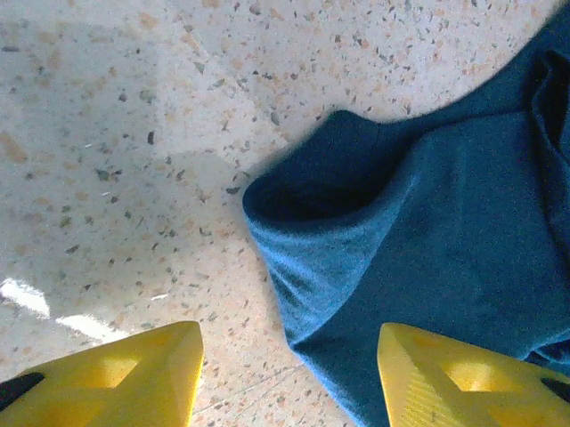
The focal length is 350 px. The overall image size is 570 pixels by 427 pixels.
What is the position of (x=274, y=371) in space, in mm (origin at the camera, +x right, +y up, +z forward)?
(-4, -65, 142)

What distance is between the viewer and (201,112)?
0.10 meters

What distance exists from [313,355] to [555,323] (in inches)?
5.14

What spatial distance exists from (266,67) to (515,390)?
0.10 meters

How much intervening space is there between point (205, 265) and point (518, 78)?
15.2cm

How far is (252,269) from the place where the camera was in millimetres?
121

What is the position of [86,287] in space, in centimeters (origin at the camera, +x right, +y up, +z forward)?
(-5.6, -2.1, 9.8)

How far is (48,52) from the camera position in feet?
0.26

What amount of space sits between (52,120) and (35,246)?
0.108ft

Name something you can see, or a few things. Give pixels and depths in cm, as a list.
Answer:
- navy cloth [427, 222]: 14.1 cm

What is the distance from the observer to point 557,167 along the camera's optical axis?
154 mm

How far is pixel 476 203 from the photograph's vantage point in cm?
15.1

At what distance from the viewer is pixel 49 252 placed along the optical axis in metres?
0.09

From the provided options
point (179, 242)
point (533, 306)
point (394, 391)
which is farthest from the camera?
point (533, 306)

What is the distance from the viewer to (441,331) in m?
0.16

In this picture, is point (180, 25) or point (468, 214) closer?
point (180, 25)

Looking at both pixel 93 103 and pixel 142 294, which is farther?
pixel 142 294

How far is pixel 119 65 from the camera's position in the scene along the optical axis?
0.278ft
